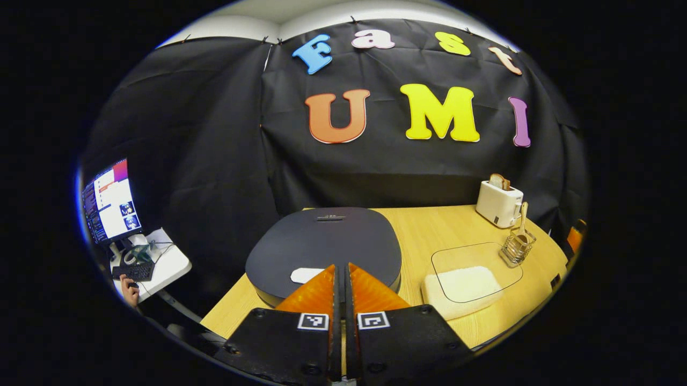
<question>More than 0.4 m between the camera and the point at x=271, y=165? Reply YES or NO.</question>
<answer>YES</answer>
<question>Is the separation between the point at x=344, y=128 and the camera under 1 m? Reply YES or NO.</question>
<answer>YES</answer>
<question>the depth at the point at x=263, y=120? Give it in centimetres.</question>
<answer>76.4 cm</answer>
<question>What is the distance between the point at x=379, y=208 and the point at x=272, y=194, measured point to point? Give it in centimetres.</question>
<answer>57.8 cm</answer>
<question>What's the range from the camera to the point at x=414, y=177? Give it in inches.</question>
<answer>27.1 in</answer>
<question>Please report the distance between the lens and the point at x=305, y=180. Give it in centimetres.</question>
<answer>82.5 cm</answer>
